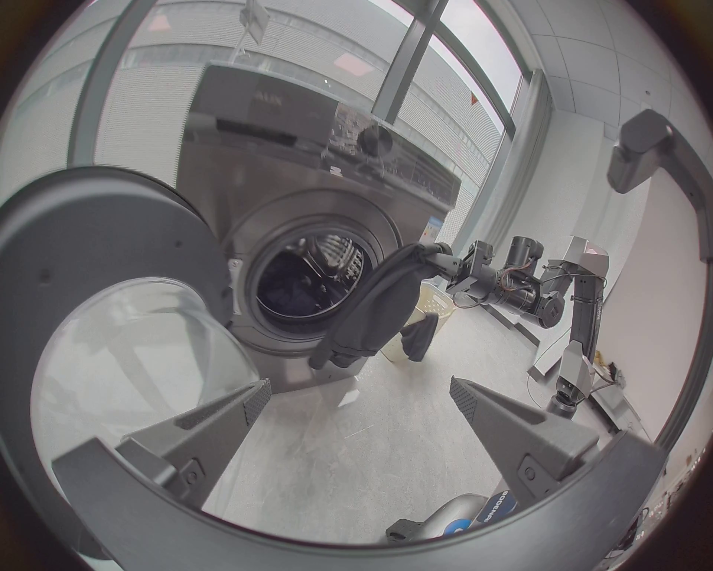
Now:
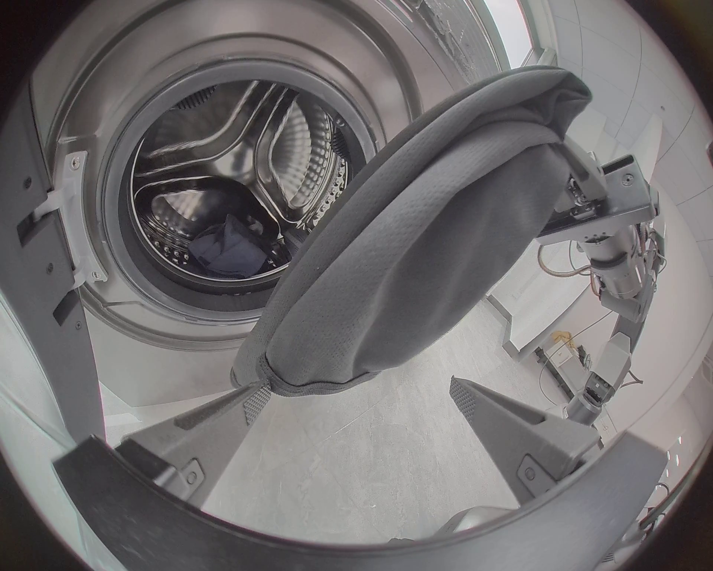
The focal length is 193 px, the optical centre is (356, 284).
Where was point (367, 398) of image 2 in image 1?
[387, 408]
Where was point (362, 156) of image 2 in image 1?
[366, 254]
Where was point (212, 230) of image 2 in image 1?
[281, 285]
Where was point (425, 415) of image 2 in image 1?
[438, 427]
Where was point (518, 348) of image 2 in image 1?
[543, 372]
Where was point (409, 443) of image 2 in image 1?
[421, 447]
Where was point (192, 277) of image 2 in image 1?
[276, 315]
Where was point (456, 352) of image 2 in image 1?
[474, 377]
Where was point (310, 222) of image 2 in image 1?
[342, 276]
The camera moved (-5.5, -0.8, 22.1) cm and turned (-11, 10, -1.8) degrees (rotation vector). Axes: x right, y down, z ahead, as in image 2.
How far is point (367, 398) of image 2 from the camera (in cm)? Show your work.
Match in image 1: (387, 408)
Lens distortion: too large to triangulate
Depth by eye ≈ 57.8 cm
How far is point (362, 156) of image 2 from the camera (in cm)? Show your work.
Match in image 1: (366, 254)
Lens distortion: too large to triangulate
Depth by eye ≈ 19.0 cm
